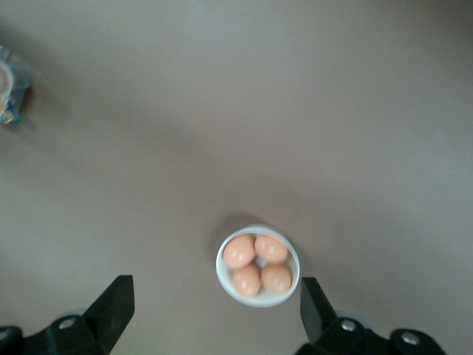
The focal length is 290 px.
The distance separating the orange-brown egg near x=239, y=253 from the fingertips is 24 centimetres.
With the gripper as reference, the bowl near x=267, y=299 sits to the right.
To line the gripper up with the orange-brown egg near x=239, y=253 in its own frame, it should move 1 centimetre right and 7 centimetres down.
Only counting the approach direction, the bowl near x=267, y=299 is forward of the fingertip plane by 24 centimetres.
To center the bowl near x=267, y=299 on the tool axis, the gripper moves 6 centimetres right and 15 centimetres down.
